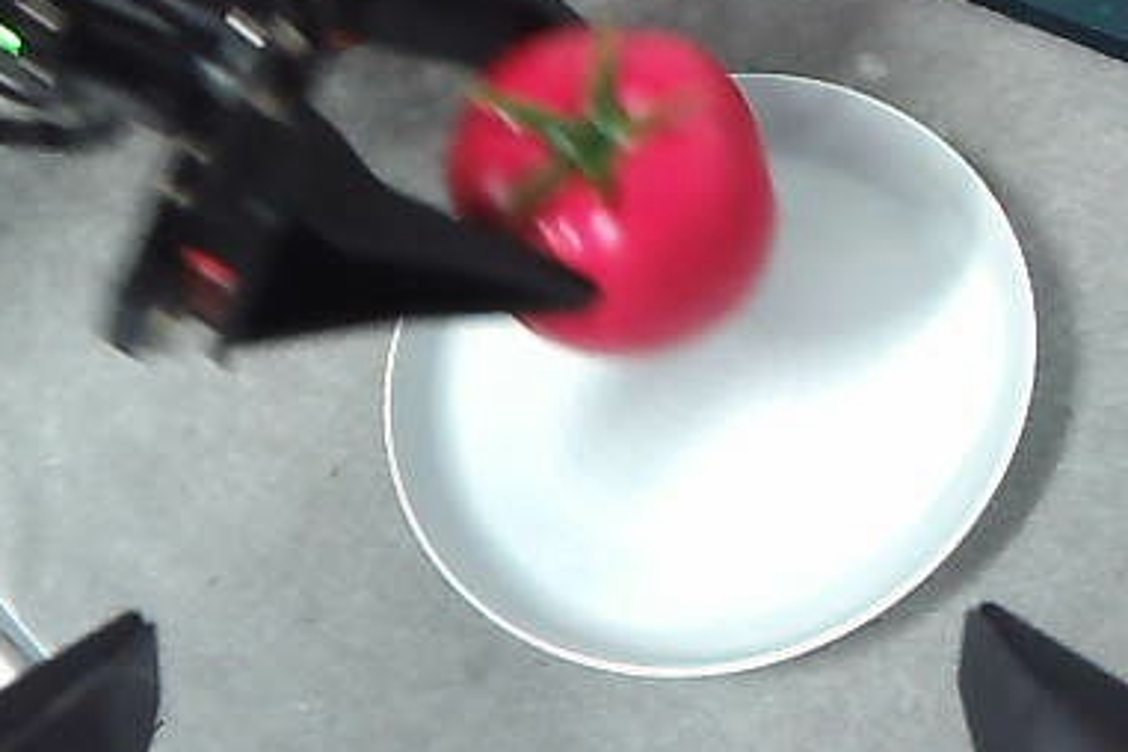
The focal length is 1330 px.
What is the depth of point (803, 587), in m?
0.34
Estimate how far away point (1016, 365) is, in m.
0.34
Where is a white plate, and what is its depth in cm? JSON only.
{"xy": [709, 504], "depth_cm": 36.4}
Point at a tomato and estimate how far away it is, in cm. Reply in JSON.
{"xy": [605, 143], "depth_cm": 28.0}
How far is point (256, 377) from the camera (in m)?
0.44
